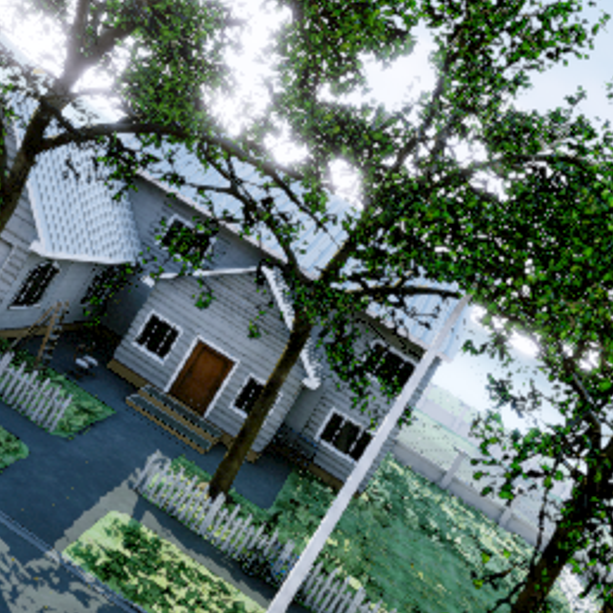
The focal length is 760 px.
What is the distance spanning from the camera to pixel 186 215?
29045 millimetres

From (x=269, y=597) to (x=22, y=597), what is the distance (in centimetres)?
652

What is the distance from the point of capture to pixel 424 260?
14.0 m

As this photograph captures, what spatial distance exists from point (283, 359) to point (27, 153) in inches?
334

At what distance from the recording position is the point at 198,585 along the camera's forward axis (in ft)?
55.6

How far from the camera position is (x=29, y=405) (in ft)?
66.0

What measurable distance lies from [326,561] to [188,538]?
4.78m

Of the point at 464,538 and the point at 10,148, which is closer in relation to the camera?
the point at 10,148

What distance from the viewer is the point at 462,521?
3543 centimetres

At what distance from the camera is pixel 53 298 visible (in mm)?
24707

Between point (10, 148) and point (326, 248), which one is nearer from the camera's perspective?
point (10, 148)

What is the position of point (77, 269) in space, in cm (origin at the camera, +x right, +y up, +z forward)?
(-757, 133, 2511)

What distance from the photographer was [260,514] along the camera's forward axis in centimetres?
2231

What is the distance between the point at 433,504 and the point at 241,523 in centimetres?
1648

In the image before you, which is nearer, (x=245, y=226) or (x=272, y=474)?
(x=245, y=226)

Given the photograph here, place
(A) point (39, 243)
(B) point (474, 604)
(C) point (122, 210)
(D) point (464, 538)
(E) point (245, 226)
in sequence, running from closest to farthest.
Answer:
(E) point (245, 226), (A) point (39, 243), (B) point (474, 604), (C) point (122, 210), (D) point (464, 538)

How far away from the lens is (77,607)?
14.0 metres

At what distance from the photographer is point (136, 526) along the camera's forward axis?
1775 cm

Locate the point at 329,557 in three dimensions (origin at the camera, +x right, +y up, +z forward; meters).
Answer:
(0.63, -6.85, 21.99)

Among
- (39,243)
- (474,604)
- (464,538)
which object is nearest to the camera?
(39,243)

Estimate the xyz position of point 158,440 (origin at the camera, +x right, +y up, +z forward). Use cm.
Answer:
(-438, -383, 2296)

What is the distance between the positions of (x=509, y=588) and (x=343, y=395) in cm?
974

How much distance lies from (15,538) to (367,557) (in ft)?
39.9
